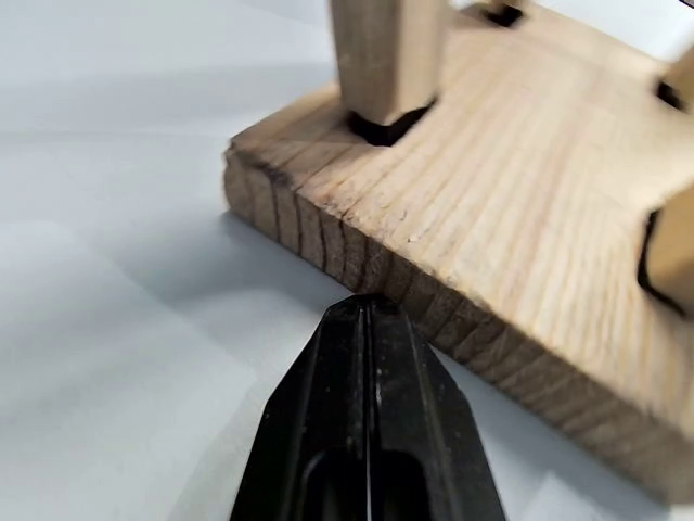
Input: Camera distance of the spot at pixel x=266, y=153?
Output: 3.6 inches
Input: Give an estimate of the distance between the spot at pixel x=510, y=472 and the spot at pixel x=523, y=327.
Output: 1.5 inches
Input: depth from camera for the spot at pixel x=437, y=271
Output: 3.1 inches
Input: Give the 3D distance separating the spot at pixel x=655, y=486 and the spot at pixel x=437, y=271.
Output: 3.2 inches
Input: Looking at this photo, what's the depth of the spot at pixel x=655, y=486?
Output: 3.3 inches
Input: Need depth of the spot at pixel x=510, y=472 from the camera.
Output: 3.3 inches
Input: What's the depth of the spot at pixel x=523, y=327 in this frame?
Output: 2.9 inches
